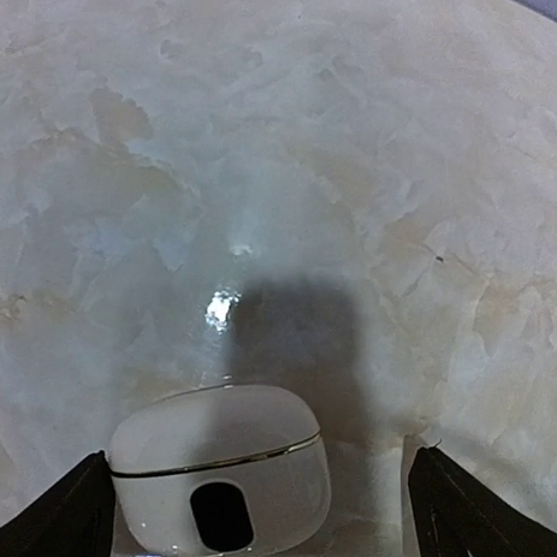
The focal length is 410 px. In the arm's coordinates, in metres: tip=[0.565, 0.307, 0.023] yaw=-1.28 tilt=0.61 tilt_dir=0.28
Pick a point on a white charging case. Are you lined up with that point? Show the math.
White charging case: pixel (220, 469)
Spot straight below the gripper: (262, 478)
Offset right in the image ~ -0.010 m
Offset up in the image ~ 0.006 m
Image right, in the arm's axes = (cos(yaw), sin(yaw)) = (cos(-1.28), sin(-1.28)) = (0.287, -0.958)
Image up, in the arm's axes = (-sin(yaw), cos(yaw)) = (0.958, 0.287)
Move = offset right * image right + offset up * image up = -0.010 * (0.287, -0.958) + 0.006 * (0.958, 0.287) = (0.003, 0.011) m
Goal = tip + move = (0.565, 0.307) + (0.003, 0.011) = (0.568, 0.318) m
Distance to move = sqrt(0.003**2 + 0.011**2) = 0.011 m
Lined up (within 0.02 m)? 0.011 < 0.02, so yes
